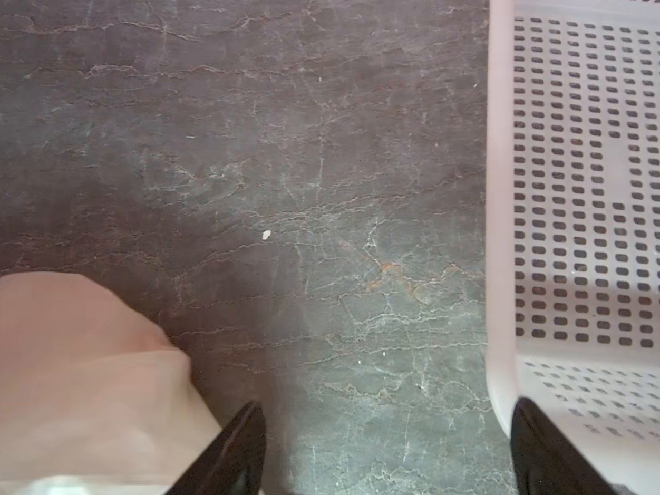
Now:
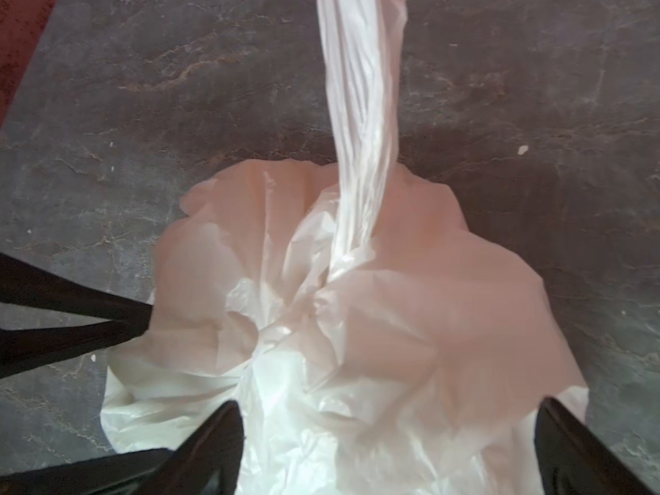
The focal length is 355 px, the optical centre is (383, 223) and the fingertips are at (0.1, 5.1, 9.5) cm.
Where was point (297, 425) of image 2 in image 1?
out of view
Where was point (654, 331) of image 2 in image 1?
[381, 370]
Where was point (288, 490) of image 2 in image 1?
out of view
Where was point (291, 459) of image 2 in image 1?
out of view
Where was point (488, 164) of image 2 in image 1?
[237, 253]
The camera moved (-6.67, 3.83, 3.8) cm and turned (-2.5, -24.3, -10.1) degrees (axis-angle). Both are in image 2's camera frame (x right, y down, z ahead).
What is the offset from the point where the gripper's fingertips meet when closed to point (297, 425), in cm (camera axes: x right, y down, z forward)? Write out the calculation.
Match in image 1: out of view, so can't triangulate
Estimated depth ≈ 12.7 cm
Right of the camera ≈ -3.1 cm
Down from the camera ≈ 6.8 cm
From the fingertips = (right, down, depth) − fingertips = (-3.1, 6.8, 12.7) − (0.1, 5.1, 9.5) = (-3.2, 1.7, 3.2) cm
Is that point where the fingertips would close? no
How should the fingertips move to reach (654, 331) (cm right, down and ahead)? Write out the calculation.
Match in image 1: (381, 370)
Lens distortion: small
Corrected for the turn = (381, 370) rotated by (2.5, 24.3, 10.1) degrees = (511, 374)
Parallax in x = 511 − 654 = -143 px
Pixels from centre = 511 − 383 = 128 px
Depth = (focal length × move right − pixels from centre × move ahead) ÷ parallax = (355 × (-6.67) − 128 × 3.8) ÷ (-143) = (-2367.85 − 486.4) ÷ (-143) = -2854.25 ÷ (-143) = 20.0 cm
Right of the camera ≈ 15.3 cm
Down from the camera ≈ 5.7 cm
From the fingertips = (right, down, depth) − fingertips = (15.3, 5.7, 20.0) − (0.1, 5.1, 9.5) = (15.2, 0.6, 10.5) cm
Is that point where the fingertips would close? no
